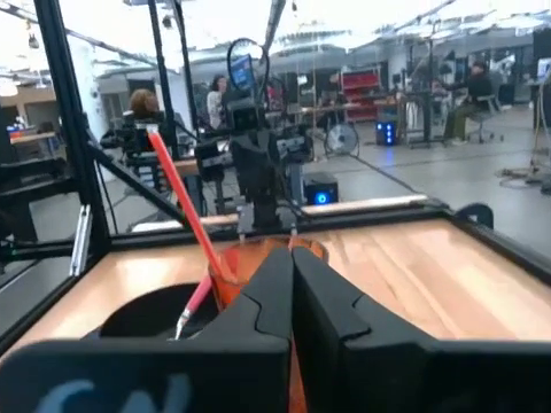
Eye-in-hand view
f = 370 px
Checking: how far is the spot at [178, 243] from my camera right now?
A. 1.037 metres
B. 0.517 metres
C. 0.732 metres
C.
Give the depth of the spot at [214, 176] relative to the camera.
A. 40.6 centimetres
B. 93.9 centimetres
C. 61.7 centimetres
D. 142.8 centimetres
C.
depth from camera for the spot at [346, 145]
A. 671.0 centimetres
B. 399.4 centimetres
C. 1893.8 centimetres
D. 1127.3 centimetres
B.
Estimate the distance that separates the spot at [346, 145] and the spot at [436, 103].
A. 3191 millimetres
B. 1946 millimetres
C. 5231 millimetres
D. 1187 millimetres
D.
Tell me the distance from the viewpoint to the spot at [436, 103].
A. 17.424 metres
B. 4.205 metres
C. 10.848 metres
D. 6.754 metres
B.
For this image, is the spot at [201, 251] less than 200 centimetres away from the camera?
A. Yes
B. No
A.
